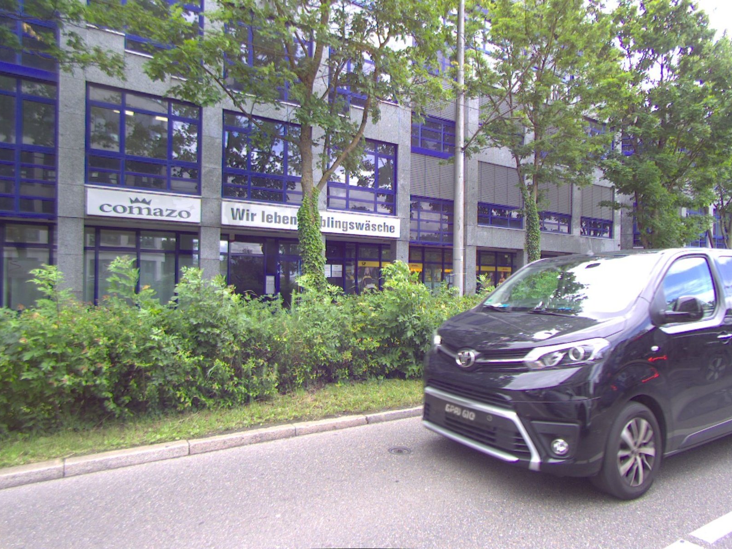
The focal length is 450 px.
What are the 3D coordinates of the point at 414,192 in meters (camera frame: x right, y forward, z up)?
(2.05, 19.20, 3.36)

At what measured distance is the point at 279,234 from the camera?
1831 cm

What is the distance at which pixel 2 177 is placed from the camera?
478 inches

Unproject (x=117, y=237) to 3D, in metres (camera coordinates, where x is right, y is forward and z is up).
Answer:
(-8.64, 15.60, 1.24)

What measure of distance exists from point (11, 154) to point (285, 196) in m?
7.68

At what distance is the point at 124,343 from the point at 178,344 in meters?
0.59

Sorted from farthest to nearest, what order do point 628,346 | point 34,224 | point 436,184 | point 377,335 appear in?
point 436,184 > point 34,224 > point 377,335 > point 628,346

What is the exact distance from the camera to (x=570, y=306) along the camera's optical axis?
445 cm

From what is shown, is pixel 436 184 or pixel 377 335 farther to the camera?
pixel 436 184

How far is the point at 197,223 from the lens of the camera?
1416 cm

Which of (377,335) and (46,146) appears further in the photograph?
(46,146)

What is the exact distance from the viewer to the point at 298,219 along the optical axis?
37.9 ft

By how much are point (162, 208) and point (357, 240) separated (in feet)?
29.2

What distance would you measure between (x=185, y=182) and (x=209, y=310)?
10.3m

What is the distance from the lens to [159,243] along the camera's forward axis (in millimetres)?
16305

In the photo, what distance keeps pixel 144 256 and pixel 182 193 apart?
3.62 m

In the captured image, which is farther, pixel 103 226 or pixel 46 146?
pixel 103 226

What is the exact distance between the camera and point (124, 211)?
12.9m

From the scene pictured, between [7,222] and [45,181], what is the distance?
3.39 m

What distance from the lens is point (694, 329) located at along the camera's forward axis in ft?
12.6

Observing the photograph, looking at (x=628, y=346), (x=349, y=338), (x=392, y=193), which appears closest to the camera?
(x=628, y=346)

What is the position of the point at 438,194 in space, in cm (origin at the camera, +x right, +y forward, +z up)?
(319, 1983, 339)

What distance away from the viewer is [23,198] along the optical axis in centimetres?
1224
